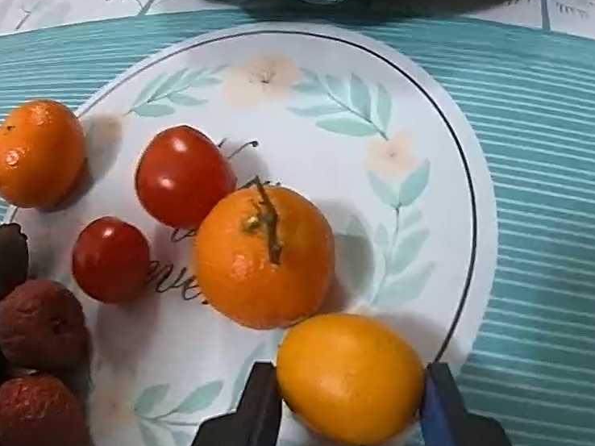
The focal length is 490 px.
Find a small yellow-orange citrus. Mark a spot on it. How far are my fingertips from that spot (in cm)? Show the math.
Where the fingertips would meet: at (353, 383), depth ≈ 12.9 cm
Small yellow-orange citrus: at (349, 377), depth ≈ 10.6 cm
Forward = object depth - fingertip depth = 10.6 - 12.9 = -2.3 cm
Right of the fingertips ≈ -0.1 cm
Down from the fingertips ≈ -0.8 cm
Total distance = sqrt(forward^2 + right^2 + down^2) = sqrt((-2.3)^2 + (-0.1)^2 + (-0.8)^2) = 2.4 cm
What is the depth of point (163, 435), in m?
0.136
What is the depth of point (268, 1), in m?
0.217
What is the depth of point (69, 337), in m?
0.140
